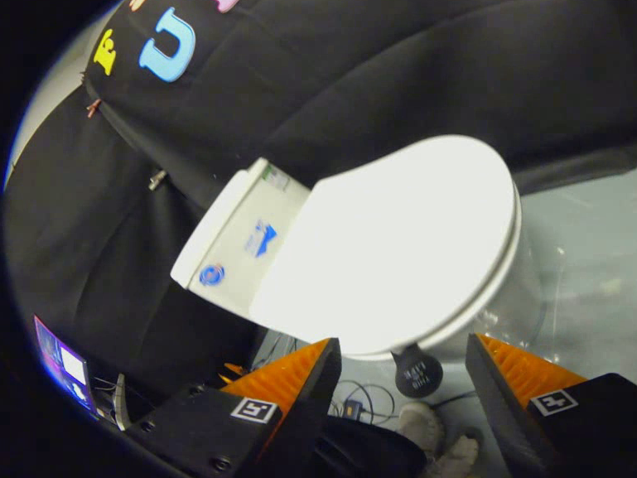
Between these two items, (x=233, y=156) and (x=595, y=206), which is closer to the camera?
(x=595, y=206)

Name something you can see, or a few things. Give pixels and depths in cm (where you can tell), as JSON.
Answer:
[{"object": "floor", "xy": [610, 278], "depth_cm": 27.8}, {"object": "toilet lid", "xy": [395, 240]}, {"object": "single small dark knob", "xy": [416, 374]}]

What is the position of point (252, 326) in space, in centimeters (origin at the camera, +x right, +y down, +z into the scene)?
(-41.1, 56.6, 147.5)

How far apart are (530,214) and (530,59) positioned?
43.2 cm

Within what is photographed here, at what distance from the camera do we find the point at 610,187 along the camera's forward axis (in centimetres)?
33.6

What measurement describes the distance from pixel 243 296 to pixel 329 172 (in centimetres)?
53.8

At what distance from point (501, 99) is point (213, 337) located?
1615 millimetres

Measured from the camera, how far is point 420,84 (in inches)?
18.66

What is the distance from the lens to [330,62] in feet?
1.678

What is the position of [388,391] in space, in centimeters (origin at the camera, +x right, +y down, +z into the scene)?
(13.5, 42.3, 54.4)

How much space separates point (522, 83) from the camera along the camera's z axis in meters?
0.346

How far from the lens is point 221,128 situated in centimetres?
86.7

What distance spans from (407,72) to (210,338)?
4.973 ft

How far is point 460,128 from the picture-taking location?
528 mm

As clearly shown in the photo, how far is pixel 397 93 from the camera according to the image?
51.8cm

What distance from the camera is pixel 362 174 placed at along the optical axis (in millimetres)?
465

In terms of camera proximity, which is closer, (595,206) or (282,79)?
(595,206)

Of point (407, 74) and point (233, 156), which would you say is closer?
point (407, 74)
